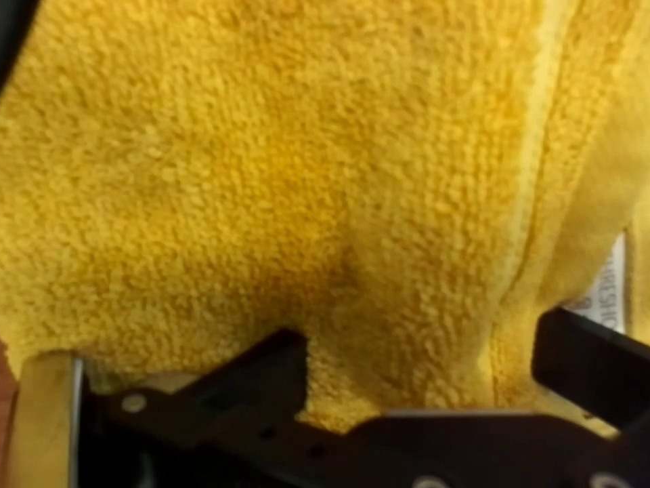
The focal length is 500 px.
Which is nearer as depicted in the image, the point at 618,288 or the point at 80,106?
the point at 80,106

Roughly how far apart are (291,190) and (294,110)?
0.018 meters

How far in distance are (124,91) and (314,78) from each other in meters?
0.038

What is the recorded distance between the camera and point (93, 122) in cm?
10.1

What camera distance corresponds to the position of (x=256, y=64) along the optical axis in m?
0.104

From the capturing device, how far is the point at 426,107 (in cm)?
10.1

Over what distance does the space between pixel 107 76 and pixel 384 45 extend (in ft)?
0.179

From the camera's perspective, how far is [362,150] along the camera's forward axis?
10.8 cm

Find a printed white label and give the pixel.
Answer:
(611, 294)

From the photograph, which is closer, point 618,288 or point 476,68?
point 476,68

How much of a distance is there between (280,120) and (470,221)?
0.047 m

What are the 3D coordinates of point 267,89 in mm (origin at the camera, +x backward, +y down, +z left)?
(-106, -33, 12)

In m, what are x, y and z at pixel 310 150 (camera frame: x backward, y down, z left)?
(-0.110, -0.021, 0.003)

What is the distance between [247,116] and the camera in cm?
10.7

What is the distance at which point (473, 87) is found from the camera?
9.9 cm

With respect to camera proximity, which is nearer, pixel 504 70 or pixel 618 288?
pixel 504 70

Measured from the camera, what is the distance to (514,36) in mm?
96

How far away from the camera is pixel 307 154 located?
11.1 cm
